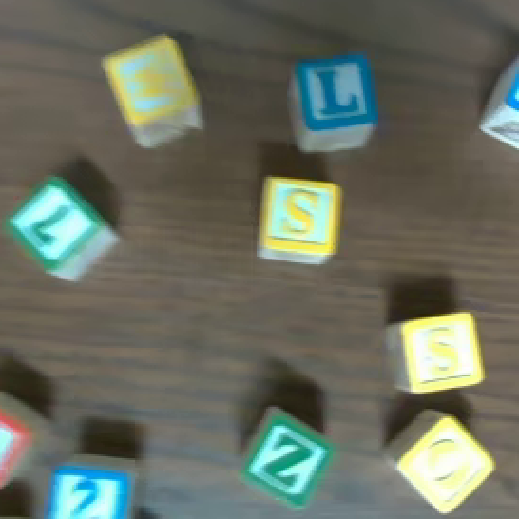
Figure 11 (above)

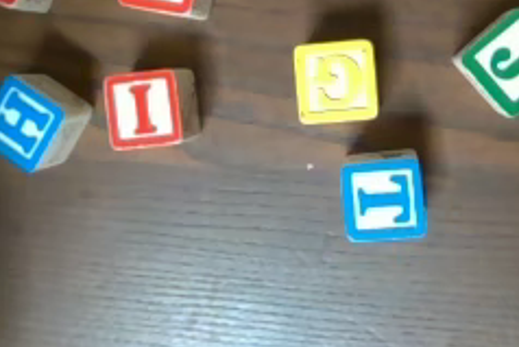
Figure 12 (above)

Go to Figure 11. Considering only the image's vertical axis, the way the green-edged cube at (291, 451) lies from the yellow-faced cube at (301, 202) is down.
